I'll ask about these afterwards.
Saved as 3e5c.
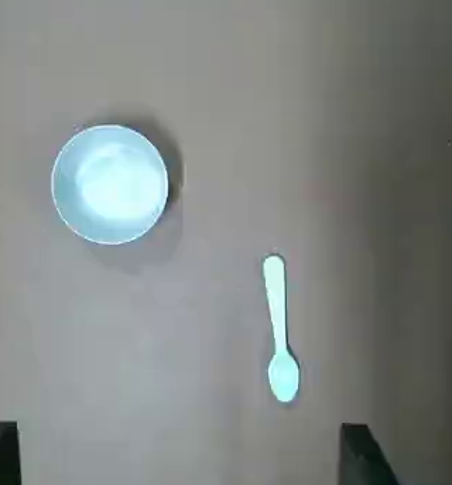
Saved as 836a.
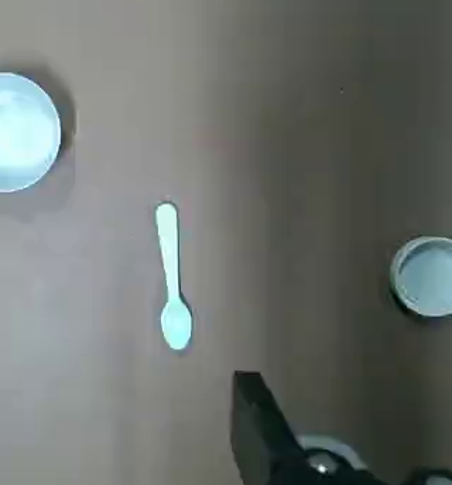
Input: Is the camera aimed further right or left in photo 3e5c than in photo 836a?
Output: left
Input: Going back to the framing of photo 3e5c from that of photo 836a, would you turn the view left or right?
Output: left
